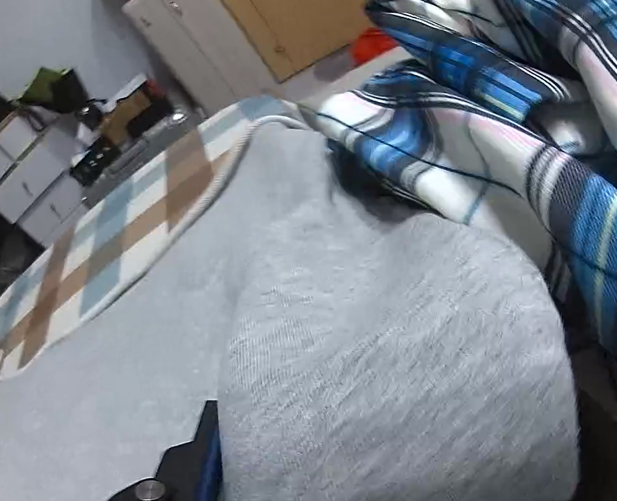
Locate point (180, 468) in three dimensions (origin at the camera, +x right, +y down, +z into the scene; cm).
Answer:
(-2.9, 4.9, 7.8)

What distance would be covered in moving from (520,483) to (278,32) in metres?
2.011

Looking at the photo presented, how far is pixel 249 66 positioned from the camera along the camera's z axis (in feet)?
4.407

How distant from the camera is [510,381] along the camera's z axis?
0.065 m

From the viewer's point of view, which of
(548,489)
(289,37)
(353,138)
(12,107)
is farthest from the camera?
(289,37)

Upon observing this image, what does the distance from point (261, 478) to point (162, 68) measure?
1919 millimetres

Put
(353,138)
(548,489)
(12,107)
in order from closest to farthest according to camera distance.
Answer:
1. (548,489)
2. (353,138)
3. (12,107)

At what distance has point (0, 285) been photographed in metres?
1.508

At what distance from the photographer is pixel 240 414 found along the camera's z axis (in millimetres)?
85

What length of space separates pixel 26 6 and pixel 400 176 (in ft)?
6.361

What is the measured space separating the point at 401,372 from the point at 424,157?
0.278ft

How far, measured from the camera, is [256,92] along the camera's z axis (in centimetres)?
140.6

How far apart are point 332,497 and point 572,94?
0.437 feet

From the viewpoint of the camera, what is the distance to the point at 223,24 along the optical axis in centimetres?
122.3

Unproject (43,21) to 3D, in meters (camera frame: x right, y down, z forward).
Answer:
(-1.106, -1.074, 1.262)

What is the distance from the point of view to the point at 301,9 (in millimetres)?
1694

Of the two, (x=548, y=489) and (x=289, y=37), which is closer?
(x=548, y=489)

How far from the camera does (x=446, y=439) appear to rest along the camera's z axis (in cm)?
6.4

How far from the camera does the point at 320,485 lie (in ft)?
0.220

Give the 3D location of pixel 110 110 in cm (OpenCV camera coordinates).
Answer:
(-74.4, -56.9, 135.2)

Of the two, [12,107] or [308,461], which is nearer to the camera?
[308,461]

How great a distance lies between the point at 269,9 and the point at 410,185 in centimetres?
189.3

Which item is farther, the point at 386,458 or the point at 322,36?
the point at 322,36
